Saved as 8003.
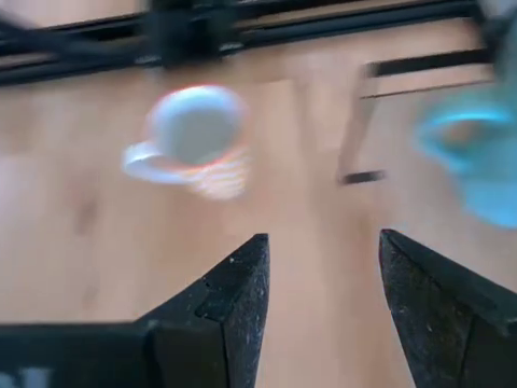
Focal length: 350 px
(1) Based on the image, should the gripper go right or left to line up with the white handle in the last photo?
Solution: left
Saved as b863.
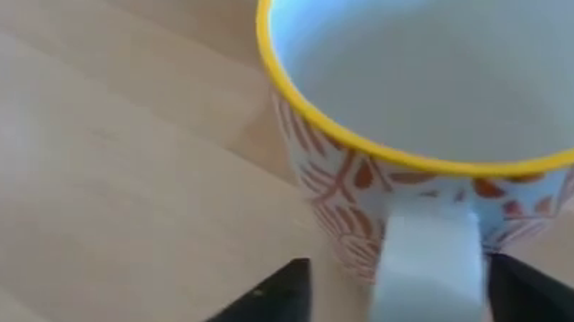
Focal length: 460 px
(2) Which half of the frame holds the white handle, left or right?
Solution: right
